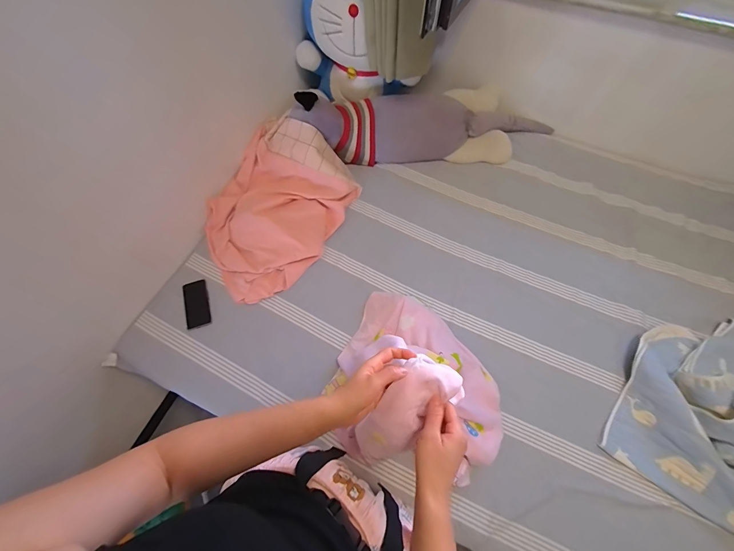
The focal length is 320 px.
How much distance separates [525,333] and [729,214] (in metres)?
0.826

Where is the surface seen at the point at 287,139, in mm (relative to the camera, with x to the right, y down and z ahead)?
(-278, -478, 1121)

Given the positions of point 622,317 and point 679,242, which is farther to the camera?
point 679,242

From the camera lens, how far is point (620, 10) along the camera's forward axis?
100.7 centimetres

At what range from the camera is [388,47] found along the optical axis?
104.6 cm

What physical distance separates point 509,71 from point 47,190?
142.8 centimetres

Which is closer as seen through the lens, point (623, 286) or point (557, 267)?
point (623, 286)

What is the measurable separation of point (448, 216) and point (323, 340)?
72.2 centimetres

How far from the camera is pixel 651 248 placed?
3.683ft

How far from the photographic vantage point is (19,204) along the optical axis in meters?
0.492

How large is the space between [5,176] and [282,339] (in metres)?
0.739

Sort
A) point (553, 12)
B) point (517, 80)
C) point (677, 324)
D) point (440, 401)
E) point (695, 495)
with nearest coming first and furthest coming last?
1. point (440, 401)
2. point (695, 495)
3. point (677, 324)
4. point (553, 12)
5. point (517, 80)

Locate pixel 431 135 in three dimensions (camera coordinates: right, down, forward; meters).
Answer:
(0.234, -0.508, 1.161)

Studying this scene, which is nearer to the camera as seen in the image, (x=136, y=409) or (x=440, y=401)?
(x=440, y=401)

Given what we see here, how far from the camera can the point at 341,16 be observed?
103.4 centimetres

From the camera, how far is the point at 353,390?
0.402 meters

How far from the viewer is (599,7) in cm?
102.0

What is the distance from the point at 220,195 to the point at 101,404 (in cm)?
73.8

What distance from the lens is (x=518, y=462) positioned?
811 mm

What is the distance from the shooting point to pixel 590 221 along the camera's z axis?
1.151 m

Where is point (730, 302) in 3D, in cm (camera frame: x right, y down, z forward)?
(112.0, 8.4, 98.4)

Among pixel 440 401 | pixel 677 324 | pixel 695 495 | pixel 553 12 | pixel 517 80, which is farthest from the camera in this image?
pixel 517 80

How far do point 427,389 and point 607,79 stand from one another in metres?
1.349
